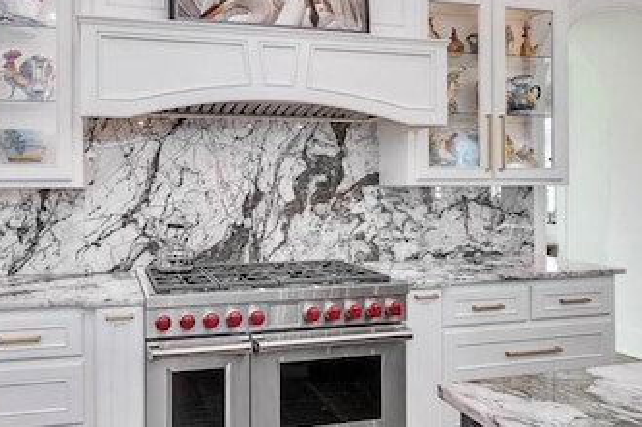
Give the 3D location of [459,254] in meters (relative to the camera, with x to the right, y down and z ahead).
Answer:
(0.77, 0.23, 3.54)

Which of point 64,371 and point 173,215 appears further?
point 173,215

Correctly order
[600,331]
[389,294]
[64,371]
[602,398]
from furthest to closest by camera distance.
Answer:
[600,331], [389,294], [64,371], [602,398]

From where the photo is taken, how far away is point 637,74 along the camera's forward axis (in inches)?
182

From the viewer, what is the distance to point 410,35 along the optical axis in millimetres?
2900

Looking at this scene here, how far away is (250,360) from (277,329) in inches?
6.6

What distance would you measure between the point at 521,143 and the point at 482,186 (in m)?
0.33

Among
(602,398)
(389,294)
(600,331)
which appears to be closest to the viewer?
(602,398)

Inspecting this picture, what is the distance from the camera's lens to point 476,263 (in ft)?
11.0

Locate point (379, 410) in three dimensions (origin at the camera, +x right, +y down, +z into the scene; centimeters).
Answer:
(24, 86, 267)

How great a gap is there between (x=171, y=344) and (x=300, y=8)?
157 centimetres

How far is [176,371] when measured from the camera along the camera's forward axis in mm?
2271

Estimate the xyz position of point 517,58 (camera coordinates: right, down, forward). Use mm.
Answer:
(1049, -856, 3385)

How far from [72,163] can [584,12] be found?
130 inches

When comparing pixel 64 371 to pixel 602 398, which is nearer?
pixel 602 398

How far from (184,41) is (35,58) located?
67 cm

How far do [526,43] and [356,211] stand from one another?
4.35 feet

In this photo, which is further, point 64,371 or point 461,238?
point 461,238

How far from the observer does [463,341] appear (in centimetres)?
288

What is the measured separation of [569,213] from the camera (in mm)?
5442

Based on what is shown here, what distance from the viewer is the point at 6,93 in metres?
2.31

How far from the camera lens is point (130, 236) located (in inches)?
109

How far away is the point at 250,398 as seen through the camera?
2.40 m
